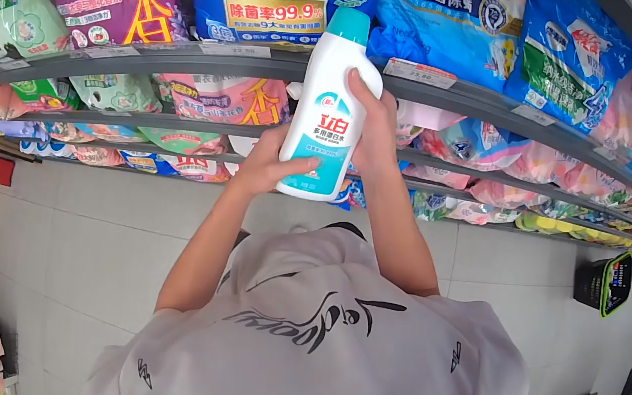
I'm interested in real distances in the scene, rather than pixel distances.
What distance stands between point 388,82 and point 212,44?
0.265 meters

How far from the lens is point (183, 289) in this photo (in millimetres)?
403

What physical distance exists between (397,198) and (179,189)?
5.207 ft

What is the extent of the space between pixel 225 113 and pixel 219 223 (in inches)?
11.32

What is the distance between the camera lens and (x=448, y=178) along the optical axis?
3.392 ft

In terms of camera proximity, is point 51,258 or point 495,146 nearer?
point 495,146

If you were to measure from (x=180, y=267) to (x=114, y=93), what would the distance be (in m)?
0.501

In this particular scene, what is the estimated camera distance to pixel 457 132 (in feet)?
2.022

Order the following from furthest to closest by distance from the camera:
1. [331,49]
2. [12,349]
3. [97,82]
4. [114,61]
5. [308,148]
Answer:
[12,349] → [97,82] → [114,61] → [308,148] → [331,49]

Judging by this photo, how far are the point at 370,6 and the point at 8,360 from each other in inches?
120.92

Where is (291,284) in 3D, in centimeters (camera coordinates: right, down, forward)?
(-3.1, 11.8, 40.8)

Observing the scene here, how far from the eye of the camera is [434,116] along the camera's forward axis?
1.655ft

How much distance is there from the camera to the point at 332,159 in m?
0.385

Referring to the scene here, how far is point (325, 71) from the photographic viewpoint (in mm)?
326

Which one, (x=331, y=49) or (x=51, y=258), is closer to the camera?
(x=331, y=49)

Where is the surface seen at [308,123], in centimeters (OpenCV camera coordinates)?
(-0.7, -8.6, 35.5)

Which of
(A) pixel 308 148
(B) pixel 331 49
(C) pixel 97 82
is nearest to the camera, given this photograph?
(B) pixel 331 49

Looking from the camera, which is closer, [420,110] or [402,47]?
[402,47]

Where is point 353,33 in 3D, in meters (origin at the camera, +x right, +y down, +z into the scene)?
(0.051, -0.181, 0.311)

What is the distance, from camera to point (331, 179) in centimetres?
40.5

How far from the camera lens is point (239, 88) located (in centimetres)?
55.4

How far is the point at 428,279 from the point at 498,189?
29.43 inches

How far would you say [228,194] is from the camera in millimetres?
401
